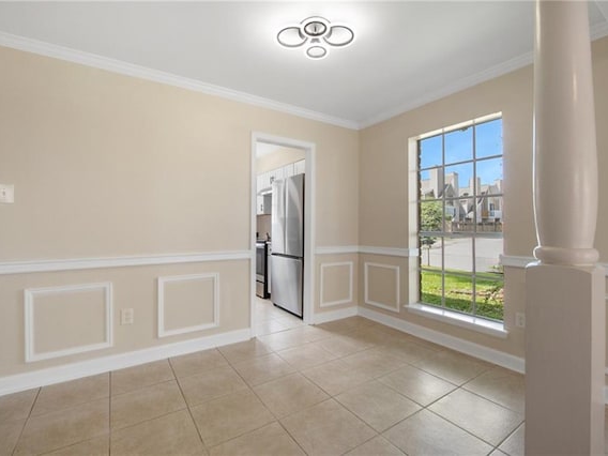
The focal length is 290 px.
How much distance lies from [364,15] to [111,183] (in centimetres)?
228

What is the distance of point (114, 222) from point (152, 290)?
668 millimetres

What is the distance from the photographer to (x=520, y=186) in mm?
2387

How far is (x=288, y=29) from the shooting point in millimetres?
1995

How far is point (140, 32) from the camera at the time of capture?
2.06 meters

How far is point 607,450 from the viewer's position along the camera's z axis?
155 cm

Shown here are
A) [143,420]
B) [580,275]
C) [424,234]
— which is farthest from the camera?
[424,234]

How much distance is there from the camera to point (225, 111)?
117 inches

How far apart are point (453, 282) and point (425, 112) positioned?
5.93 feet

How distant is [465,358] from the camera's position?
2.62 meters

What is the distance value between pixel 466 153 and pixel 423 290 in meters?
1.54

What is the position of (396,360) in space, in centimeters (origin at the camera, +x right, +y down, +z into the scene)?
(81, 116, 257)

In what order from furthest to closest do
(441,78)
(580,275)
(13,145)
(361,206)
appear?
(361,206) > (441,78) > (13,145) > (580,275)

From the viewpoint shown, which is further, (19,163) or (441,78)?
(441,78)

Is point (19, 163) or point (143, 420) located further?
point (19, 163)

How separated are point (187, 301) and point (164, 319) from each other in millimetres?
243

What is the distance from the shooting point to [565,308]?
2.92ft

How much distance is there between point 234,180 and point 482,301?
278 centimetres

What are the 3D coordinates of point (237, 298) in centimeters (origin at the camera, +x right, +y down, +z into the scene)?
(-68, 72, 302)

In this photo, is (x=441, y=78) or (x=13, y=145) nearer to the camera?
(x=13, y=145)

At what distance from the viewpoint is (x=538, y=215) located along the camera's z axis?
954mm

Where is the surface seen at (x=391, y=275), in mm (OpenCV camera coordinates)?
(1030, 561, 3460)

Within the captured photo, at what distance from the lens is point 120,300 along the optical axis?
2.47 metres
